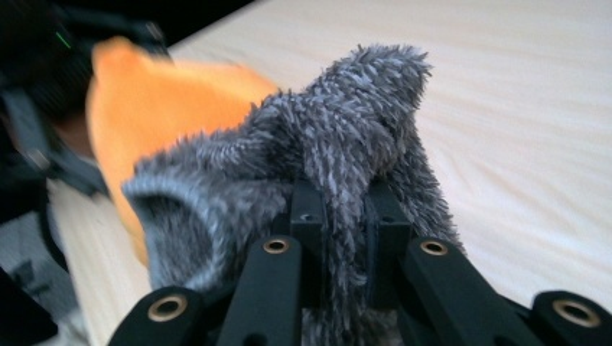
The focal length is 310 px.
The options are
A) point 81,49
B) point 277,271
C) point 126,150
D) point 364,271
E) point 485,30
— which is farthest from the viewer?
point 485,30

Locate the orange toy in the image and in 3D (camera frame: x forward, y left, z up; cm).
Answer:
(166, 101), at (13.1, 5.8, 3.0)

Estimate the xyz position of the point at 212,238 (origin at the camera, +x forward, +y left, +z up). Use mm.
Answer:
(86, 25, -18)

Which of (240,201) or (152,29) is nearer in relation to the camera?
(240,201)

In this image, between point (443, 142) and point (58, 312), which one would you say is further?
point (58, 312)

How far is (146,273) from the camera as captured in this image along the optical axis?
0.219 m

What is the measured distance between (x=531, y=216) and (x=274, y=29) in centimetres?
42.8

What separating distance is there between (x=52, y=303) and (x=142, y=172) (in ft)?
4.705

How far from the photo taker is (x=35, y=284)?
1.220m

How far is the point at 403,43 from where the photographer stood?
35.1 centimetres

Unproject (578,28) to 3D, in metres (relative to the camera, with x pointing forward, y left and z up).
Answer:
(0.290, -0.254, 0.136)

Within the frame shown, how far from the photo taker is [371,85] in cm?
9.2

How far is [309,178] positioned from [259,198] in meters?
0.016

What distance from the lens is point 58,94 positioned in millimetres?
180

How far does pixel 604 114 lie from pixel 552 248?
12.2 cm

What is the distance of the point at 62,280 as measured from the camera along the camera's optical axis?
47.13 inches

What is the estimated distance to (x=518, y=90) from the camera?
252 millimetres

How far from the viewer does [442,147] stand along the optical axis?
23.0 cm
